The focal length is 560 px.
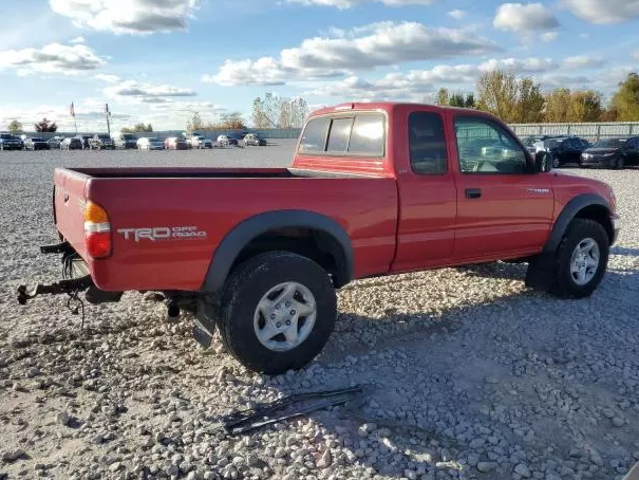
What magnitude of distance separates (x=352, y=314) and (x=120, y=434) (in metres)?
2.67

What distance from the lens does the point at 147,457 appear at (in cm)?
316

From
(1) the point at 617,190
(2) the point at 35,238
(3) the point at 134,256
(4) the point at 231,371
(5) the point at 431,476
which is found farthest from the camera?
(1) the point at 617,190

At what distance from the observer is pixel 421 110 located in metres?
5.13

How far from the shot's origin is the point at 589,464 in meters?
3.20

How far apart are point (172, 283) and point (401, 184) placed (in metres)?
2.09

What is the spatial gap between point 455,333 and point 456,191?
50.6 inches

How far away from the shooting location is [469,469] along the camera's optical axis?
123 inches

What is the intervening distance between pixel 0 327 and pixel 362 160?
3.61 meters

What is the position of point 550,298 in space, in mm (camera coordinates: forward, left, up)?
(6137, -2522, -639)

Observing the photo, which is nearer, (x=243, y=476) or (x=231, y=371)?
(x=243, y=476)

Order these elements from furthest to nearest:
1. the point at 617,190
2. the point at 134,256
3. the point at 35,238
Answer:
the point at 617,190 → the point at 35,238 → the point at 134,256

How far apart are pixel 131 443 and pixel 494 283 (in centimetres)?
471

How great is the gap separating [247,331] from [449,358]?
66.7 inches

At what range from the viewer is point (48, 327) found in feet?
16.6

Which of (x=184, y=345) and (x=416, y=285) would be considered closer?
(x=184, y=345)

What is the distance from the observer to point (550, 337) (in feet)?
16.4

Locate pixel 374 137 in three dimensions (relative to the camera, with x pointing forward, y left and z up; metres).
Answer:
(5.13, -0.50, 0.93)

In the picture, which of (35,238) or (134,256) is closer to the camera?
(134,256)

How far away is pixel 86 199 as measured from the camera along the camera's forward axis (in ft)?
11.4

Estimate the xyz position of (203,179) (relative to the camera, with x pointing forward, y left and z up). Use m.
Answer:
(3.78, 0.78, 0.41)

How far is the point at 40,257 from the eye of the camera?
779cm

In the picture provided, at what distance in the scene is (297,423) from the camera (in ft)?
11.6
